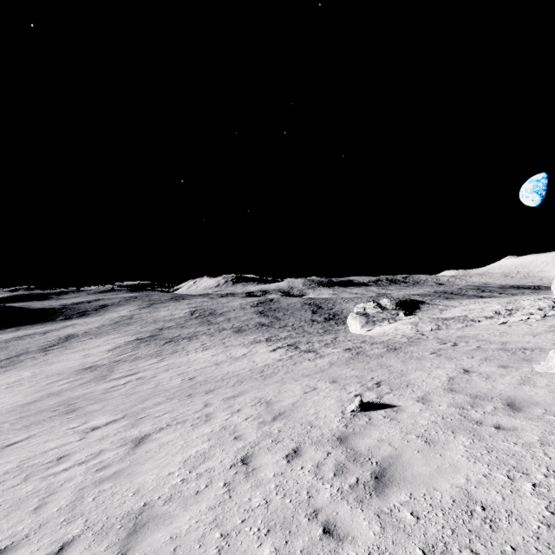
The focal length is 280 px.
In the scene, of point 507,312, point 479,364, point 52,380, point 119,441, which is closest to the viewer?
point 119,441

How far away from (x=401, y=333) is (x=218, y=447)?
2878cm

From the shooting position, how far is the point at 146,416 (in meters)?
10.7

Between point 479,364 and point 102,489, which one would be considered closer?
point 102,489

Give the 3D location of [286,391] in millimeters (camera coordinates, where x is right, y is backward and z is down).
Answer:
(367, -11172, 4591)

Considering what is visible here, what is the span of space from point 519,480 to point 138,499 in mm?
6337

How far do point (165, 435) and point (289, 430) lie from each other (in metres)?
3.95

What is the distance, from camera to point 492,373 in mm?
9023

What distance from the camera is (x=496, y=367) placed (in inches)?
378

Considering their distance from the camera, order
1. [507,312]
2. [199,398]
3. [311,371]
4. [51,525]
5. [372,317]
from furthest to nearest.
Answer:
1. [372,317]
2. [507,312]
3. [311,371]
4. [199,398]
5. [51,525]

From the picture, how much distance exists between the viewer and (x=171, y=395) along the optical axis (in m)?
13.8

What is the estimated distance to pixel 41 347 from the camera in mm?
53094

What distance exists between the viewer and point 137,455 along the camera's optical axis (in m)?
7.27

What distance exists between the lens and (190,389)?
567 inches

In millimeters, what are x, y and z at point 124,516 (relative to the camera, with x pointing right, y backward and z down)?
(-2639, -4785, 4120)

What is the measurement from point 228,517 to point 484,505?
11.8 ft

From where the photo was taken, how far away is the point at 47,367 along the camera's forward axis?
37906mm

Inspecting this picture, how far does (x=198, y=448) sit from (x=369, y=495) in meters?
4.58

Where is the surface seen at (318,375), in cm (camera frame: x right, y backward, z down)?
(197, -1327, 466)

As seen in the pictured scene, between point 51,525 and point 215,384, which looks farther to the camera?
point 215,384

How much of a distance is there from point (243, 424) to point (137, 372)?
20.1 metres

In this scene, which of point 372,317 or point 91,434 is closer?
point 91,434

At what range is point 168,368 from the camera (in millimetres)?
23656
